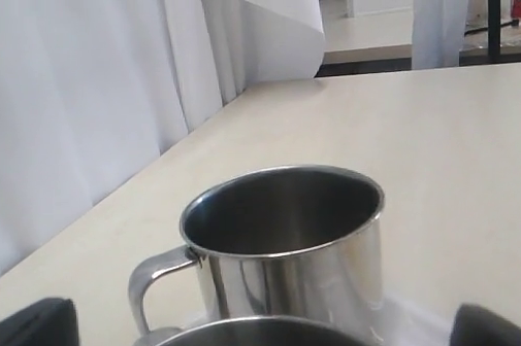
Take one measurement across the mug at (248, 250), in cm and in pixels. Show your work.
True size ~ 8.4 cm
Endpoints: (173, 249), (380, 252)
Size in pixels = sqrt((380 - 173)**2 + (252 - 249)**2) = 207 px
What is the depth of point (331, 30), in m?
1.25
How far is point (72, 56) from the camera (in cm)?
43.2
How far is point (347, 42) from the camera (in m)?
1.05
